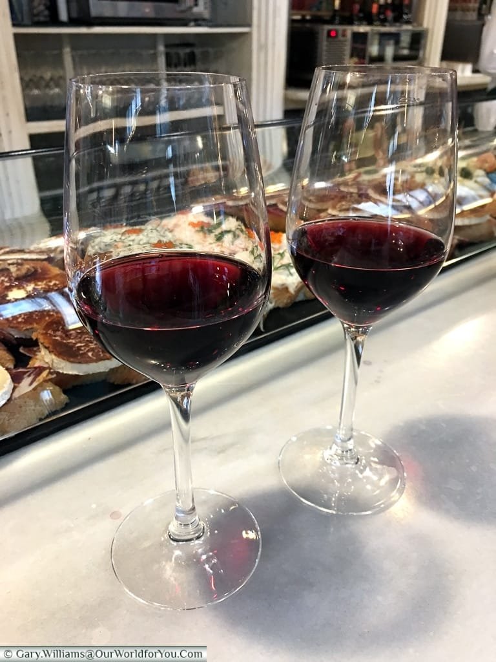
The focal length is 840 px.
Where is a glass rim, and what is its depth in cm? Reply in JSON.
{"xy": [158, 85], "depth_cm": 33.9}
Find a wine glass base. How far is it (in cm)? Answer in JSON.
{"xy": [186, 560], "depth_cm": 39.5}
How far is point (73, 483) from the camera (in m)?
0.42
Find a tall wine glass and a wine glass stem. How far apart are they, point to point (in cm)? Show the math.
Tall wine glass: at (171, 291), depth ≈ 34.7 cm
Wine glass stem: at (183, 467), depth ≈ 39.1 cm
Gap across the image ≈ 8.0 cm
Depth gap = 39.1 - 34.7 = 4.4 cm
Distance = √(gap across the image² + depth gap²) = √(8.0² + 4.4²) = 9.1 cm
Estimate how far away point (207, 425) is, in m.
0.47
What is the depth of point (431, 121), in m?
0.38
